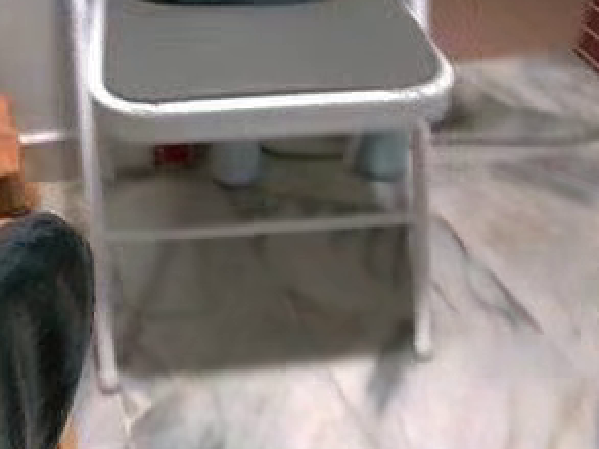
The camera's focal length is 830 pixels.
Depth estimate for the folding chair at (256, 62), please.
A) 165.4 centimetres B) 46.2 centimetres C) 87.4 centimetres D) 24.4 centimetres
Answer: C) 87.4 centimetres
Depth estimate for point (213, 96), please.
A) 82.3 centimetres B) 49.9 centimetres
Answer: A) 82.3 centimetres
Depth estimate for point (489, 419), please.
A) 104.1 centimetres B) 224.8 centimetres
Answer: A) 104.1 centimetres
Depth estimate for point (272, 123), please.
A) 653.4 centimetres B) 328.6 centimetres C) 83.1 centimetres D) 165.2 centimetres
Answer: C) 83.1 centimetres
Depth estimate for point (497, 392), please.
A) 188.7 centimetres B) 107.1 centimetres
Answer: B) 107.1 centimetres
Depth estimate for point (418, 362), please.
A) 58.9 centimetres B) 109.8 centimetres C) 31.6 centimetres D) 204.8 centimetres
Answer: B) 109.8 centimetres
